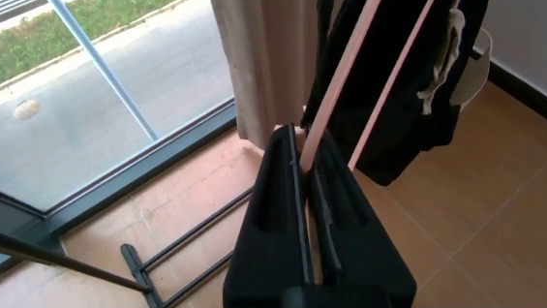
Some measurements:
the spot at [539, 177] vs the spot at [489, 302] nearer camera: The spot at [489, 302]
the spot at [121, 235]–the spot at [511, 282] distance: 1.4 metres
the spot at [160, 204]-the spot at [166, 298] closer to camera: The spot at [166, 298]
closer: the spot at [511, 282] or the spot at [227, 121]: The spot at [511, 282]
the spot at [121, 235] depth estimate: 1.3 metres
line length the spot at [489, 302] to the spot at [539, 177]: 0.6 metres
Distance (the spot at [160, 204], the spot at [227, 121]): 0.5 metres
